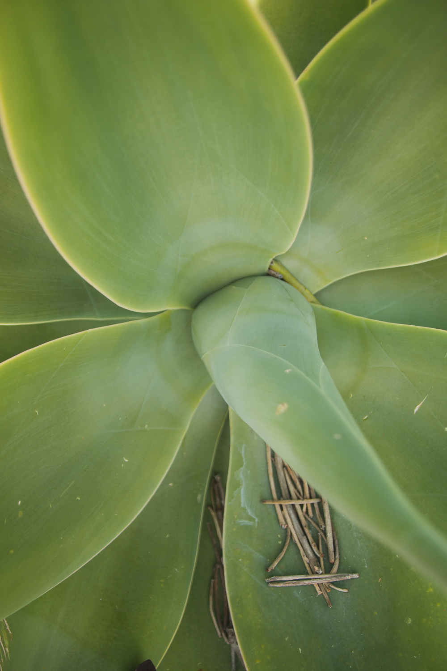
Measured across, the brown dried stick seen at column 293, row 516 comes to 0.6 centimeters.
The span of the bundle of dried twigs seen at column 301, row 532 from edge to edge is 5.2 centimeters.
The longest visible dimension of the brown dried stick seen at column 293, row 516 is 8.2 centimeters.
